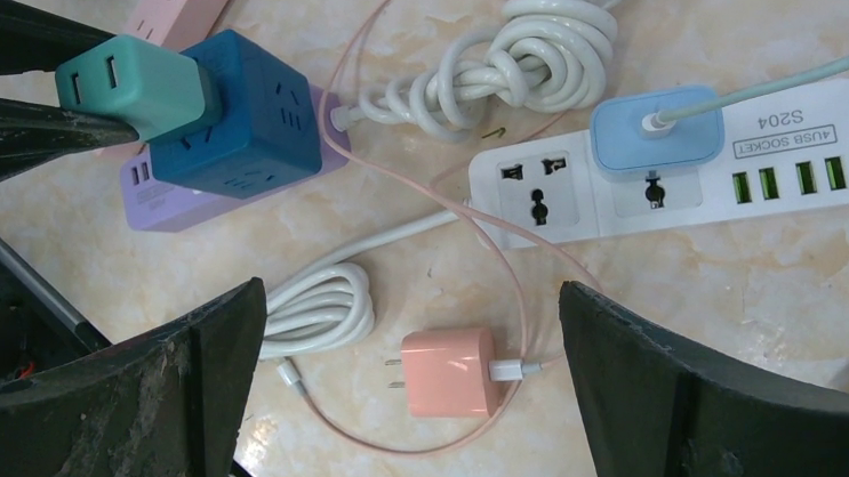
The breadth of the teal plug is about 31 mm.
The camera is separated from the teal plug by 175 mm.
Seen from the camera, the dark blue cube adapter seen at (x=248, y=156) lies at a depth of 224 mm.
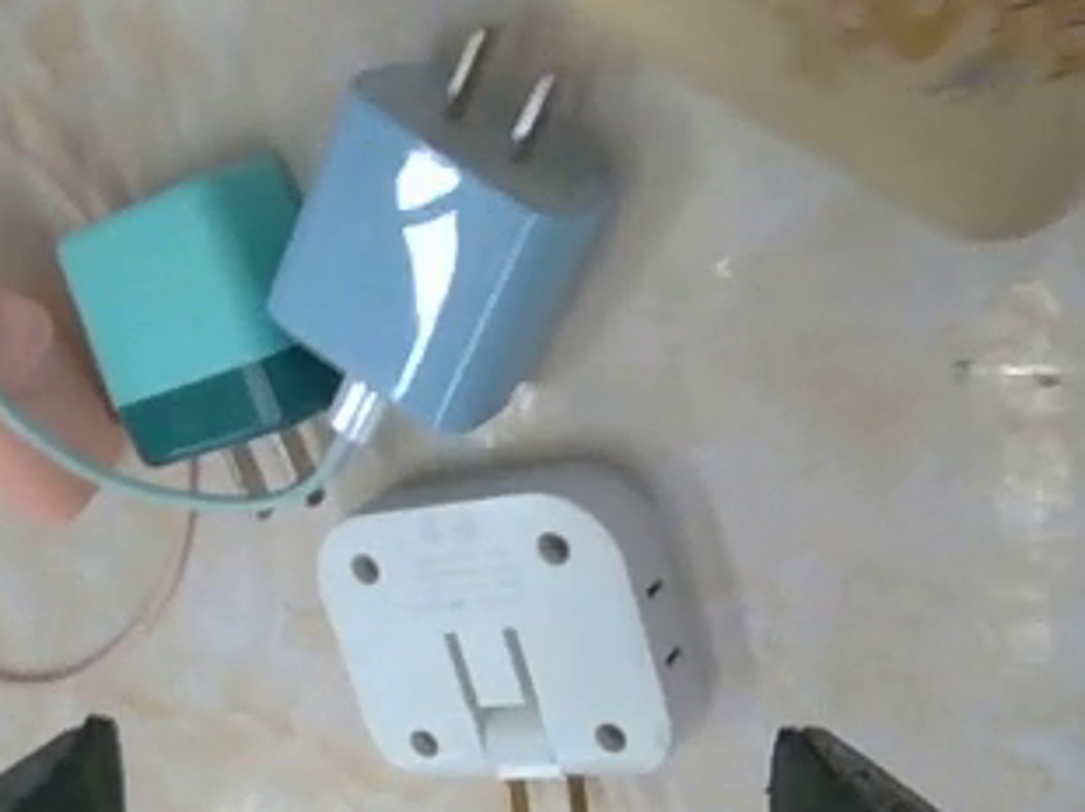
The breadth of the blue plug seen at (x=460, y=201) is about 43 mm.
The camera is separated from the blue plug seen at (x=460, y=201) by 225 mm.
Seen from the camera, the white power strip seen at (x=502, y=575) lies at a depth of 262 mm.
